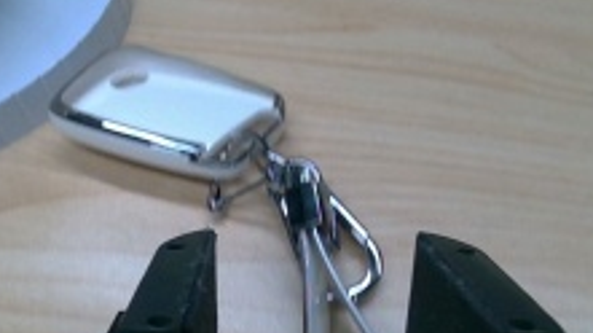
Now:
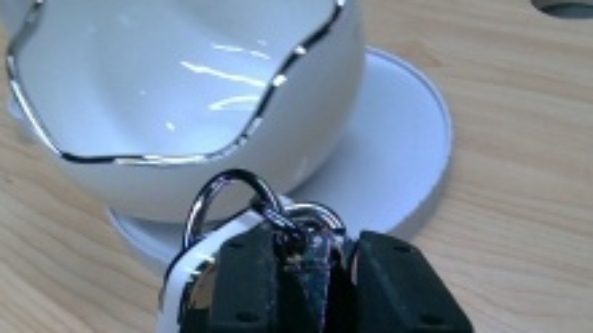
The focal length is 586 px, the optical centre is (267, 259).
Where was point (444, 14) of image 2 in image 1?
out of view
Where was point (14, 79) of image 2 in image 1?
out of view
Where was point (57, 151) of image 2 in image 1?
out of view
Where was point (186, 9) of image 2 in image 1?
out of view
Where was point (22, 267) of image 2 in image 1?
out of view
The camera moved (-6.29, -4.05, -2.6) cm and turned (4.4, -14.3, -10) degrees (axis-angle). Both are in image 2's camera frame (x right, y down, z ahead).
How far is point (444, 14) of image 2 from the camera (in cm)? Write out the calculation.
In image 1: out of view, so can't triangulate
Depth by eye: about 34.9 cm
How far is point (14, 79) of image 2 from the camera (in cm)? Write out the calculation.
In image 1: out of view, so can't triangulate
Depth by eye: about 21.4 cm
